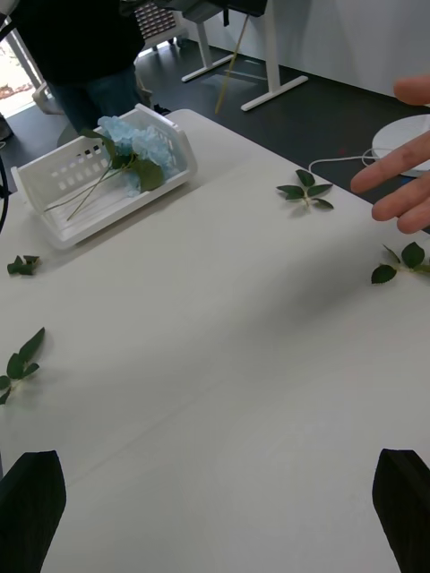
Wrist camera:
Query: If the serrated dark green leaf at <382, 273> stays put, which way does the big green leaf at <305, 177> go to reach it, right or left?
Result: Right.
Query: If the fingers spread to 0.05 m, is the serrated dark green leaf at <382, 273> too wide for them?
Result: No.
Query: Assuming the serrated dark green leaf at <382, 273> stays put, should the big green leaf at <305, 177> be carried down or up in the picture to reach it?
Result: Down.
